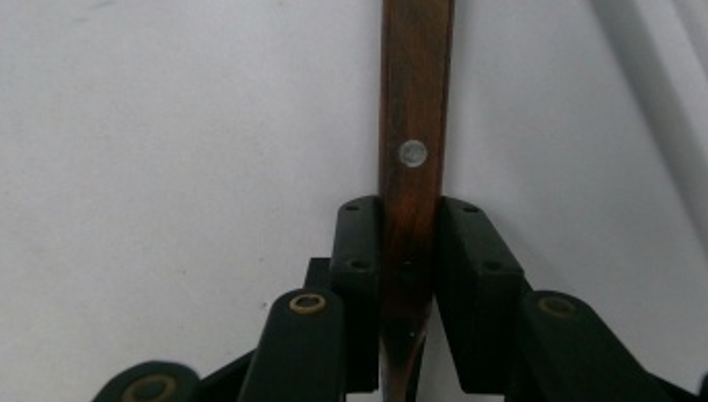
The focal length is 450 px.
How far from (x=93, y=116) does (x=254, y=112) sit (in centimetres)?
4.0

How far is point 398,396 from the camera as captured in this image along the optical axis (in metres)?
0.092

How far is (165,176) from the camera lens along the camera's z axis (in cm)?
11.0

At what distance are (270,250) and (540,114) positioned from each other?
2.85 inches

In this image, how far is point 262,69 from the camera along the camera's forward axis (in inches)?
4.19

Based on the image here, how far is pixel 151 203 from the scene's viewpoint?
111 millimetres

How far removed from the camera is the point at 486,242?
75 mm

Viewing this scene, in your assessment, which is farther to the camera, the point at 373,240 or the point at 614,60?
the point at 614,60

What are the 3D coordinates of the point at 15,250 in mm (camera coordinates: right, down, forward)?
(-86, 13, 114)

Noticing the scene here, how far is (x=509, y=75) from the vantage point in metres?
0.104

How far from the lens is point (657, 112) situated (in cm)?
10.3

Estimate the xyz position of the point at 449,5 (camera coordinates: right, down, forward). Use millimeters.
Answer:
(17, -34, 77)

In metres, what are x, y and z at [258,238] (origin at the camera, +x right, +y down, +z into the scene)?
(-0.023, 0.009, 0.111)

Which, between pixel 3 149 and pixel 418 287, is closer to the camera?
pixel 418 287

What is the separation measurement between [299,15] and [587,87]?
70mm

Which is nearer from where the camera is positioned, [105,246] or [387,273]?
[387,273]

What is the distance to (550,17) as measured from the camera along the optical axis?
102 mm

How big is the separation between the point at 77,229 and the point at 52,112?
0.097 feet

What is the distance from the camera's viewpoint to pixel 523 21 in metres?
0.102

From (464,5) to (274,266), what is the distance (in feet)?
0.252

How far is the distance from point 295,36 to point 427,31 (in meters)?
0.040
